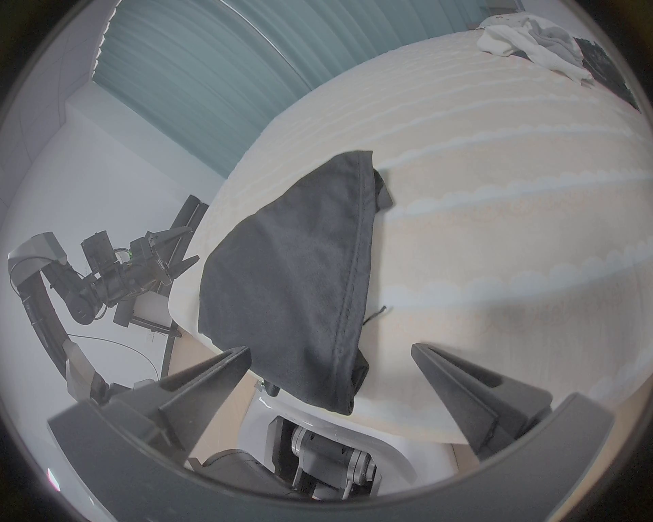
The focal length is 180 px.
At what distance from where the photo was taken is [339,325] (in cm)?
11.3

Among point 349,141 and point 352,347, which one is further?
point 349,141

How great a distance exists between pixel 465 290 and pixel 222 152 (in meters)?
2.466

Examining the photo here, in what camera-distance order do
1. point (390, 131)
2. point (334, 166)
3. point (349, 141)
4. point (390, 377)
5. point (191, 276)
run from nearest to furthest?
point (390, 377), point (334, 166), point (390, 131), point (349, 141), point (191, 276)

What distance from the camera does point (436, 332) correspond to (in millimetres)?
89

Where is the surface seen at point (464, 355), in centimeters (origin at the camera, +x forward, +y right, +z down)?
(7.5, 7.7, 5.3)

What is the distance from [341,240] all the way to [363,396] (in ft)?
0.377

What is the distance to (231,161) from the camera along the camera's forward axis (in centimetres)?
184.2

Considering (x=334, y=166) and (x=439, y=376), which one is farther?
(x=334, y=166)

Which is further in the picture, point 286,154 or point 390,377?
point 286,154

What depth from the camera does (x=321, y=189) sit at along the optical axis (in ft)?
0.575

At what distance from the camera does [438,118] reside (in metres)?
0.157

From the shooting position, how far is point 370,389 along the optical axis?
9.8 centimetres

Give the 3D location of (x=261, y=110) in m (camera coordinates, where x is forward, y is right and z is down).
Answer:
(1.277, -0.600, -1.412)

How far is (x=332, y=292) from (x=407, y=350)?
0.202 ft

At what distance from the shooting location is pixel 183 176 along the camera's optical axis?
5.294 ft

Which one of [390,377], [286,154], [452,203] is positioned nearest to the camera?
[390,377]

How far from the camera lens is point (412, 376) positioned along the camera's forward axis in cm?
8.7

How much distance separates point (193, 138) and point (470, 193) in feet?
8.371

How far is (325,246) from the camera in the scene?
140 millimetres

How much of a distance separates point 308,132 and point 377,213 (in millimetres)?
369

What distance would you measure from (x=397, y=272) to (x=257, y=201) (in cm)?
32.3

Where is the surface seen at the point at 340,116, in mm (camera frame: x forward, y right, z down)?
(322, 33, -321)
